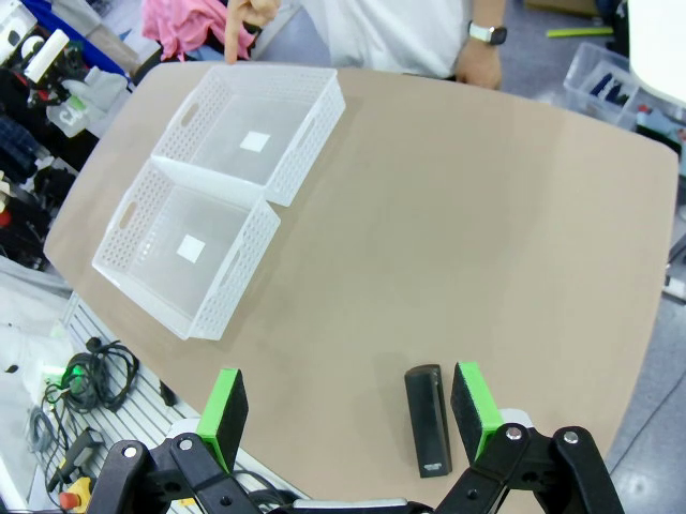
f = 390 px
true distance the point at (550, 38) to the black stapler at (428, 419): 2.028 m
